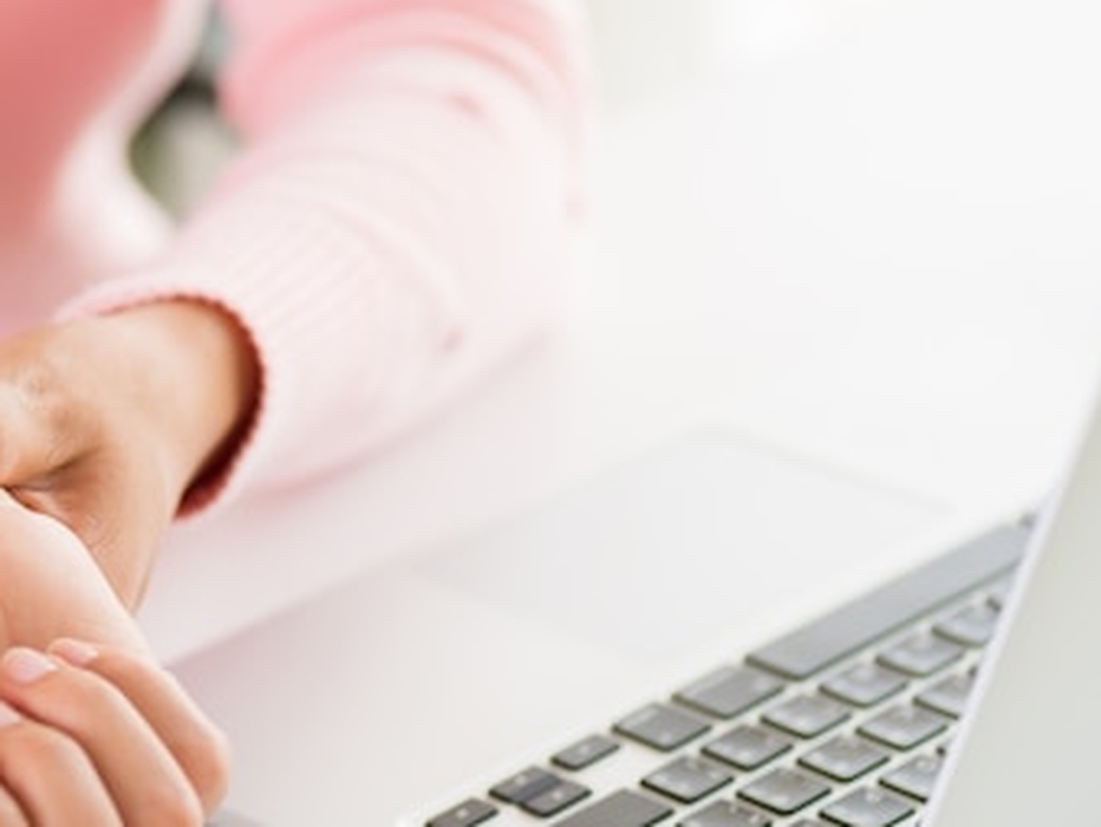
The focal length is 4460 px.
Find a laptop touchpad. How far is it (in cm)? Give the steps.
Location: (692, 548)
Edges: (418, 574), (946, 516)
Size in the image = √((946 - 418)² + (574 - 516)²) = 531 px
Real size ≈ 12.1 cm
Depth = focal length · real size / size in the image = 4460 · 12.1 / 531 = 101.6 cm
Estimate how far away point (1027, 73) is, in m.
1.318
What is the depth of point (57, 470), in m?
0.931
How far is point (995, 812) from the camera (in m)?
0.793
